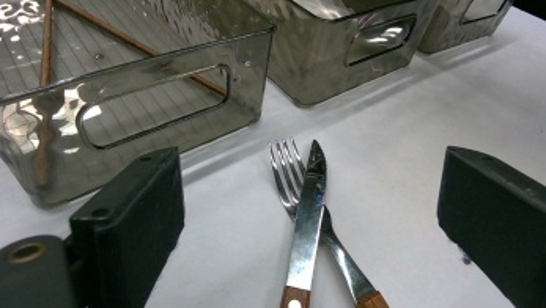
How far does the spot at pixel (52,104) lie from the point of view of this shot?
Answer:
6 inches or so.
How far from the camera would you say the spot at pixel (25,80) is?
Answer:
It's 10 inches away.
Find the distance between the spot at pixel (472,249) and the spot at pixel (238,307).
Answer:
~5 inches
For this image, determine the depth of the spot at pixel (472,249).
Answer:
It's about 3 inches away.
